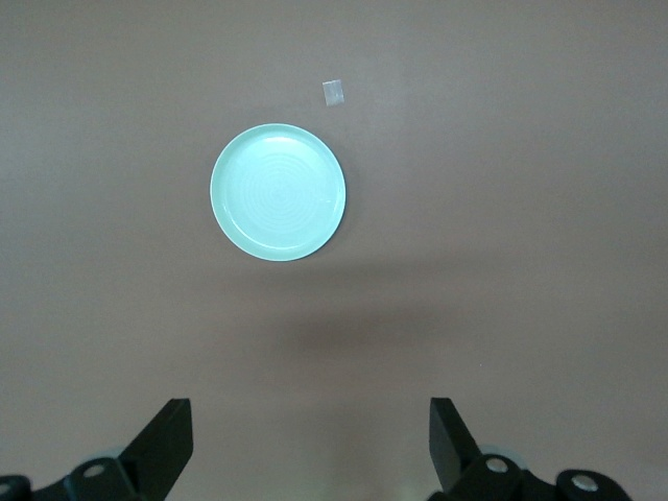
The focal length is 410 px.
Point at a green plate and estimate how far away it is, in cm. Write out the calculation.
Position in the image: (277, 177)
Endpoints: (277, 124), (277, 260)
Apparent span = 260 − 124 = 136 px
Real span ≈ 18.4 cm
Distance = focal length × real span / apparent span = 410 × 18.4 / 136 = 55.5 cm
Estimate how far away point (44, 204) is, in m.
0.584
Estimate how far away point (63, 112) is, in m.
0.556
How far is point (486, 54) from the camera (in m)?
0.514
